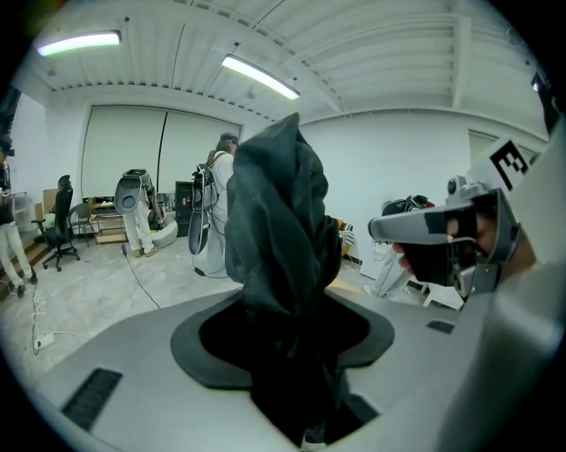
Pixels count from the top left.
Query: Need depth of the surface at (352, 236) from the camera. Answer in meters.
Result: The camera is 2.044 m from the surface at (352, 236).
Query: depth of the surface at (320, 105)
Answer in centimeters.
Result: About 199.9 cm.
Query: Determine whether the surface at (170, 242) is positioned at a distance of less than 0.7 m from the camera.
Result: Nope
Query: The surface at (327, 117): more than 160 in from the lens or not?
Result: Nope
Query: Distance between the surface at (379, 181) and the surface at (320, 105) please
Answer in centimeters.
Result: approx 176.2 cm
